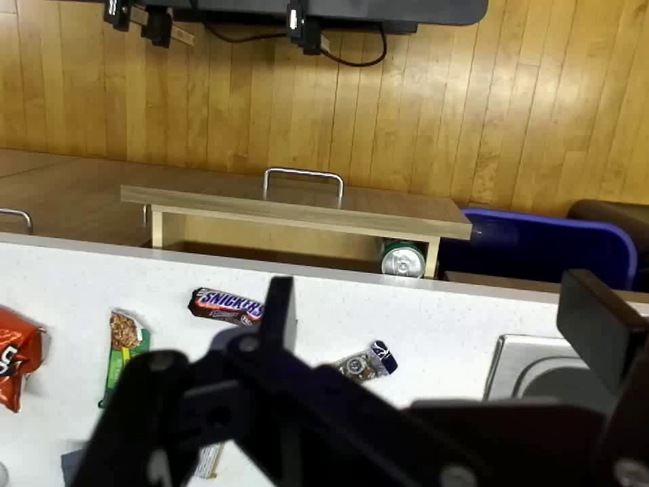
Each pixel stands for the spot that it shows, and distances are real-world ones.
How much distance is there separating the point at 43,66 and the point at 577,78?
1426mm

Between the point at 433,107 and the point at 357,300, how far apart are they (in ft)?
2.953

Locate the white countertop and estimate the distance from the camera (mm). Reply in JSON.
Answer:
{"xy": [80, 283], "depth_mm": 586}

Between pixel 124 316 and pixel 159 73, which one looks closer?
pixel 124 316

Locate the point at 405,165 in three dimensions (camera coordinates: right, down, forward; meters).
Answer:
(0.227, -0.218, 1.376)

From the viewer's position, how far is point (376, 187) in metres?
1.397

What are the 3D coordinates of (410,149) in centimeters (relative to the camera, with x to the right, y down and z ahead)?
(23.8, -25.9, 136.3)

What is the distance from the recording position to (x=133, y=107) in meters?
1.372

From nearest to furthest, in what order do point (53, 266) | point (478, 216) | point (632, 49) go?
point (53, 266), point (478, 216), point (632, 49)

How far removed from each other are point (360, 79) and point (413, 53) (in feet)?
0.494

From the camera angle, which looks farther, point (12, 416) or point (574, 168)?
point (574, 168)

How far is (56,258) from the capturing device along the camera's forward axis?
57.9 centimetres

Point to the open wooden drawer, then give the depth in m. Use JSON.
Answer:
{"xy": [222, 208], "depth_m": 0.605}

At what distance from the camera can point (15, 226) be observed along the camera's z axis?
2.322ft

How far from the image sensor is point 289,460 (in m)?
0.100

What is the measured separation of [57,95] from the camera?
137.9 centimetres

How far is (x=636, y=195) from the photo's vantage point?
1.357 meters

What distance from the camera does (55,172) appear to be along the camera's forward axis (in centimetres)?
113.4

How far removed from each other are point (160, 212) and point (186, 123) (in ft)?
2.722
